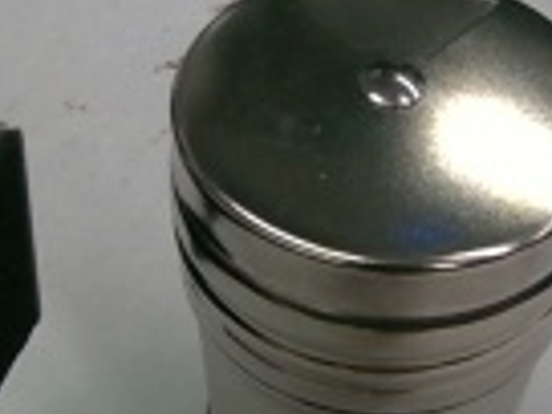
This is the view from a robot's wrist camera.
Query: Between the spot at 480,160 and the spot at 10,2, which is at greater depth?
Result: The spot at 10,2
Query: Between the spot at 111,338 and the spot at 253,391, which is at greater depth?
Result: The spot at 111,338
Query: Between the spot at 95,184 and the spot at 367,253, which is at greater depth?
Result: The spot at 95,184
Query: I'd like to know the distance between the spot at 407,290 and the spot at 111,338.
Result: 3.8 in
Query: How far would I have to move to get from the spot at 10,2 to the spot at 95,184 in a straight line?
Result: 2.6 in
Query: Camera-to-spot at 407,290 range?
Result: 2.7 in
